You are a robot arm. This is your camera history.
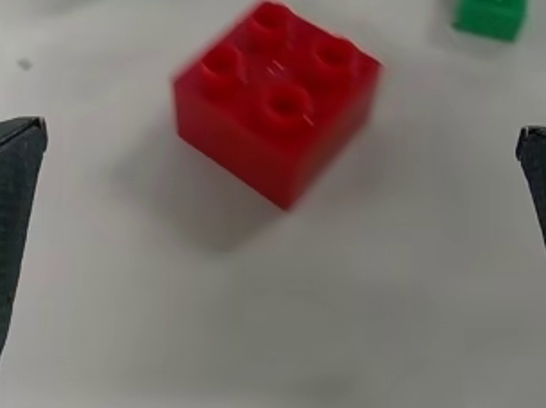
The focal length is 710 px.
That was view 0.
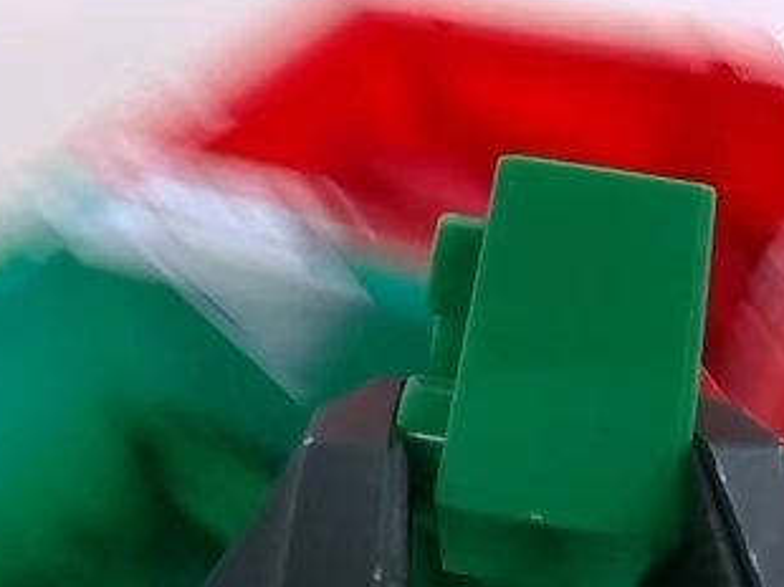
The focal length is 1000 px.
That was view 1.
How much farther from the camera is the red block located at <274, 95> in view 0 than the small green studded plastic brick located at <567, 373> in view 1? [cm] 5.6 centimeters.
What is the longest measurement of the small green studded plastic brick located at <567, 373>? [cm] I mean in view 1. Around 3.8 centimeters.
